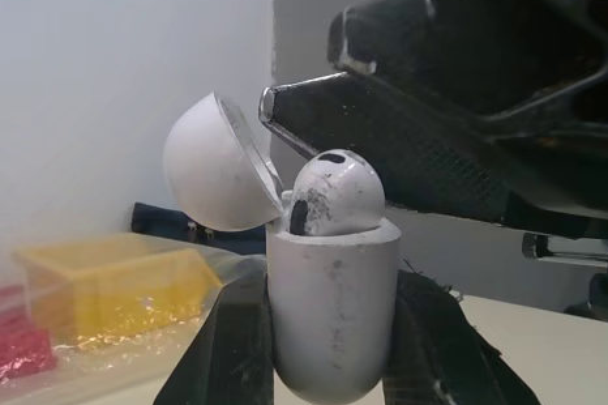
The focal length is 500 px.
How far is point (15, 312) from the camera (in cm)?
43.5
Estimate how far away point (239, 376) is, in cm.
6.5
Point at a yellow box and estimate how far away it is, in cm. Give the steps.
Location: (118, 286)
Opposite edges: (29, 301), (213, 272)
Size in the image = √((213 − 29)² + (301 − 272)²) = 186 px
Real size ≈ 18.9 cm
Distance from the camera = focal length × real size / size in the image = 500 × 18.9 / 186 = 50.8 cm
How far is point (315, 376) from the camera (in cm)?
7.5
